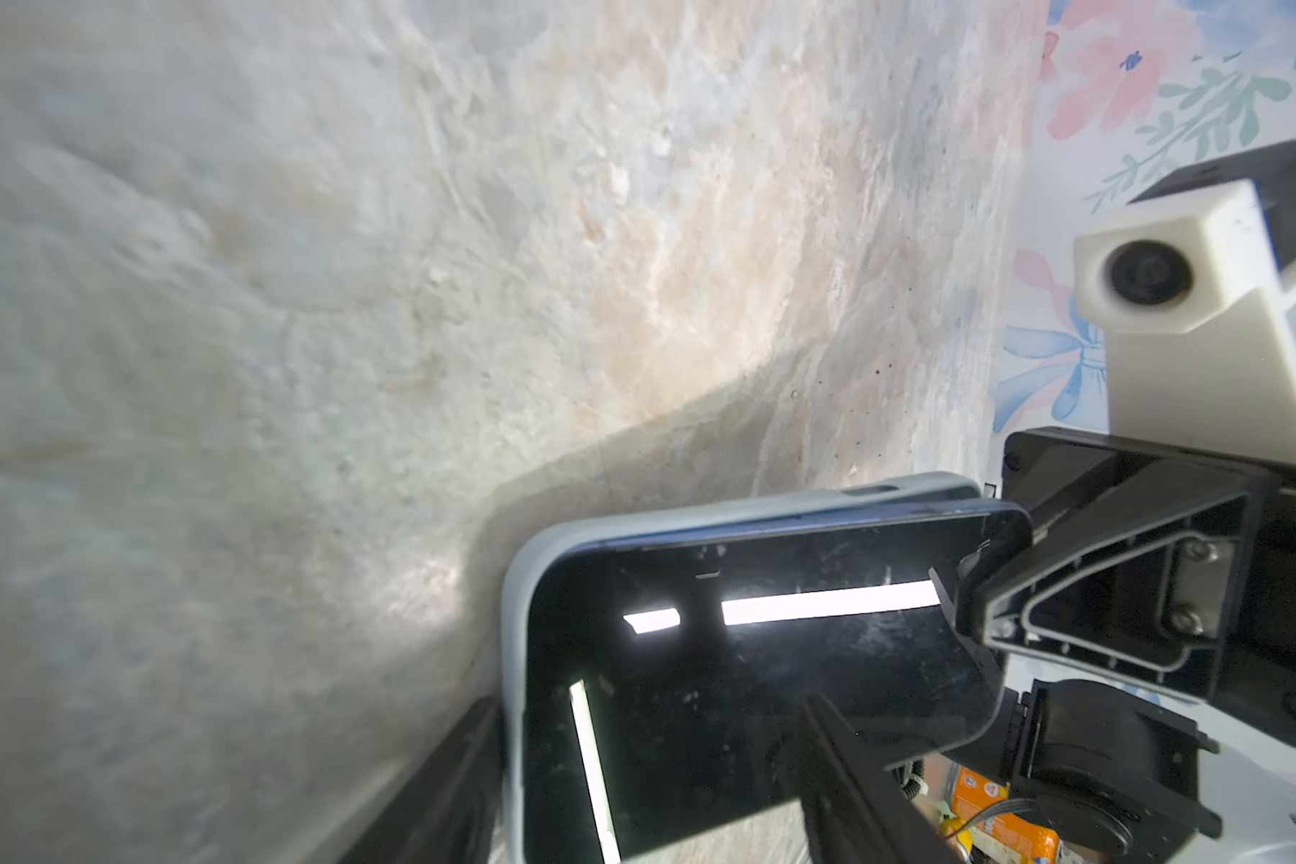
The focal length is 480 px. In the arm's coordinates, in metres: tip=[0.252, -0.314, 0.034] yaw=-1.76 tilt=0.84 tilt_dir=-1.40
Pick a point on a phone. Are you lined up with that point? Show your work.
Phone: pixel (757, 674)
Spot straight below the gripper: (626, 708)
Gap right in the image ≈ 0.029 m
Gap up in the image ≈ -0.003 m
Image right, in the arm's axes = (cos(yaw), sin(yaw)) = (cos(-1.76), sin(-1.76)) = (-0.188, -0.982)
Image up, in the arm's axes = (-sin(yaw), cos(yaw)) = (0.982, -0.188)
Move = gap right * image right + gap up * image up = 0.029 * (-0.188, -0.982) + (-0.003) * (0.982, -0.188) = (-0.008, -0.028) m
Target = tip + move = (0.252, -0.314) + (-0.008, -0.028) = (0.244, -0.342) m
Length of the move = sqrt((-0.008)^2 + (-0.028)^2) = 0.029 m
Lined up (within 0.02 m)? 0.029 >= 0.02, so no
